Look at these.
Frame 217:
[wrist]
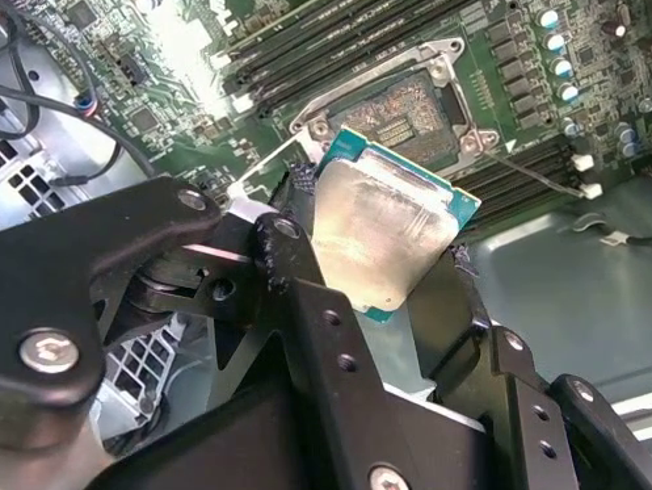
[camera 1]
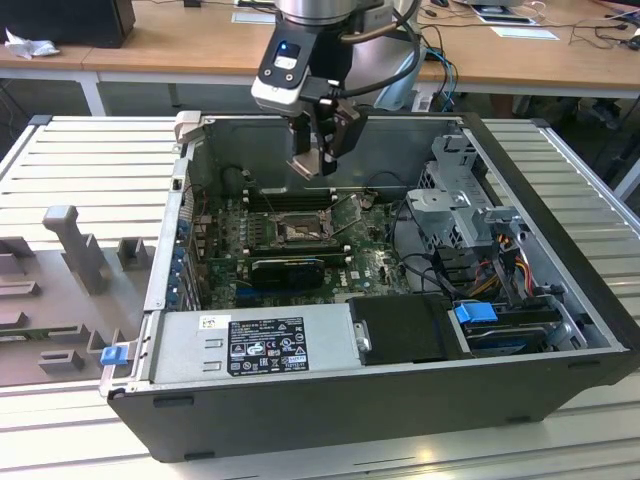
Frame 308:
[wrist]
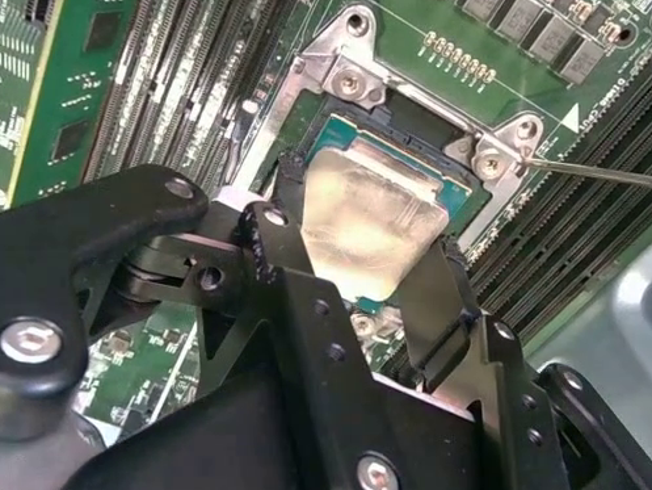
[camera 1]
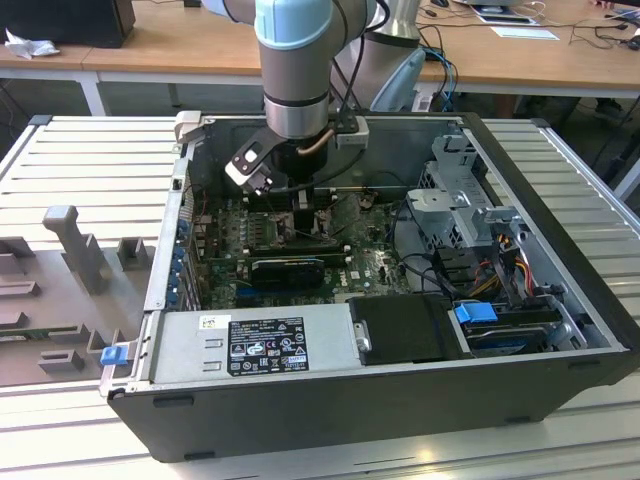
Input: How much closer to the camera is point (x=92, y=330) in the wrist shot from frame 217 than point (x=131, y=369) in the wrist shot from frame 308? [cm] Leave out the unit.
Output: 13.6
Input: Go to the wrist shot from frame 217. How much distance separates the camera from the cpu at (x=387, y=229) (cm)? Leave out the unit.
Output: 14.5
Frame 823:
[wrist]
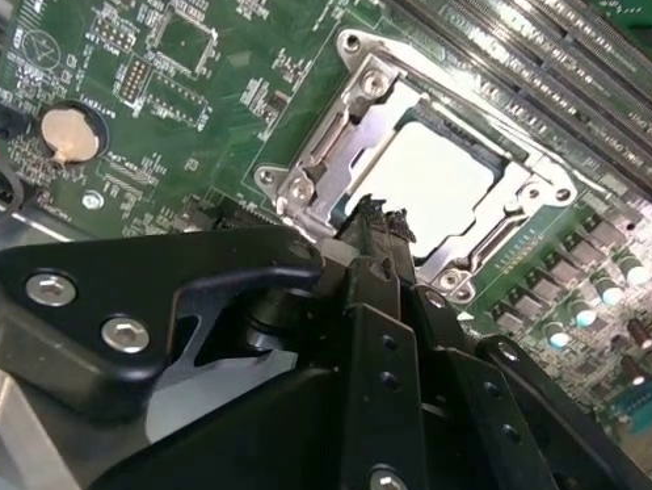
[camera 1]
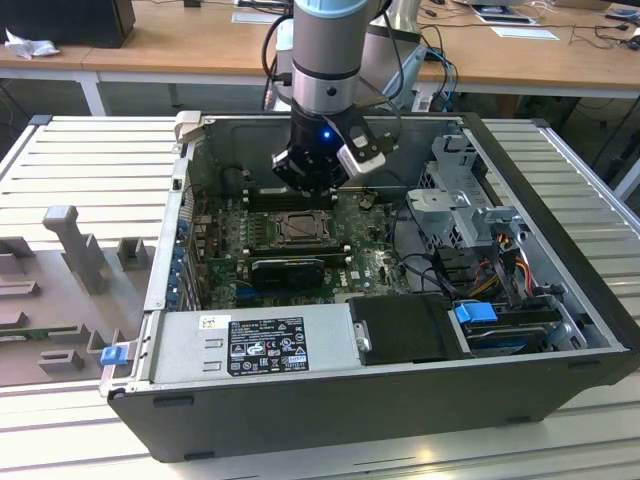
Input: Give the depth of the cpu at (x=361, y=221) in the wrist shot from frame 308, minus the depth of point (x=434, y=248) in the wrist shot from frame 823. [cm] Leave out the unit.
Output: -5.2
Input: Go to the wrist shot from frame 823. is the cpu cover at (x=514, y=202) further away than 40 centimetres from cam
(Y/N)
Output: N.
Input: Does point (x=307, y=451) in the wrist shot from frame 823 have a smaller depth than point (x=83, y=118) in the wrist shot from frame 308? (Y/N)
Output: Y.
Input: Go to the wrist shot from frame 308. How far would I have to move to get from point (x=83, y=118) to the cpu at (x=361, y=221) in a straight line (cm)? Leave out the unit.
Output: 7.7
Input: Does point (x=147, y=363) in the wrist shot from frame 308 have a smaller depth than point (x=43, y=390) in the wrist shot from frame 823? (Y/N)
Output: N.
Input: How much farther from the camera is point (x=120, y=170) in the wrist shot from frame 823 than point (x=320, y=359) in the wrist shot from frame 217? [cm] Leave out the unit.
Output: 12.1
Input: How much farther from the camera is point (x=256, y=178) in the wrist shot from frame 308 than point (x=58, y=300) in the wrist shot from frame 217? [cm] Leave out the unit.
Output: 8.7
